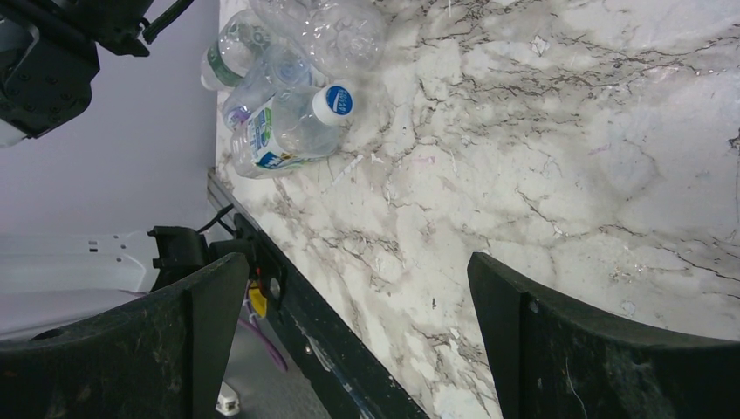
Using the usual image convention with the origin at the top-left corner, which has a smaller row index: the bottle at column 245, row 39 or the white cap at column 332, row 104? The bottle.
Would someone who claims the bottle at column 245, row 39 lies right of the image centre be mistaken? Yes.
